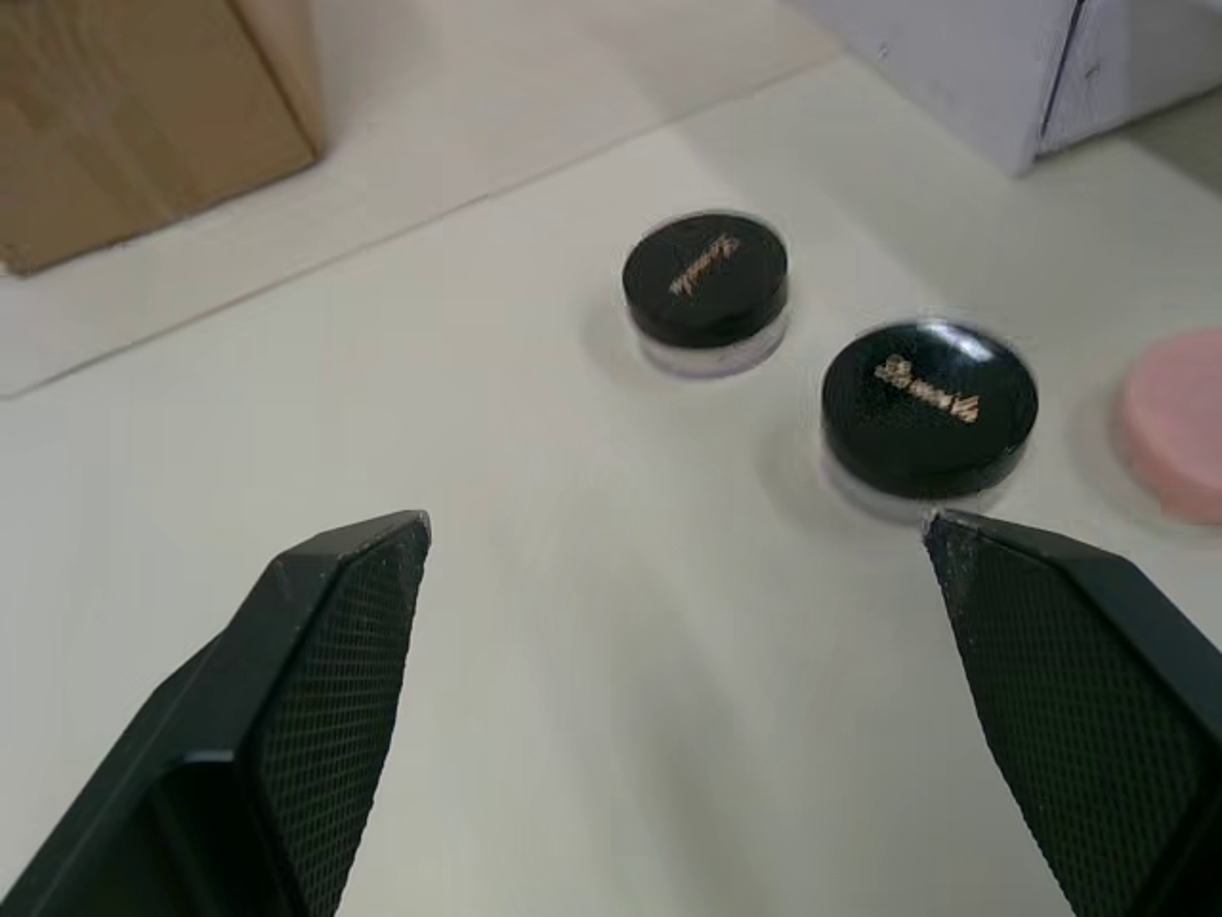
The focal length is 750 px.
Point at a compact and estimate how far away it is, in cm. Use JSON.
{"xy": [707, 277], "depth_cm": 23.1}
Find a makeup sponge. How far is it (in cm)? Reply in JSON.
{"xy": [1173, 392], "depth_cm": 19.2}
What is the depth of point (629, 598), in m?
0.201
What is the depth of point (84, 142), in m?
0.319
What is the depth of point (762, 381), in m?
0.235
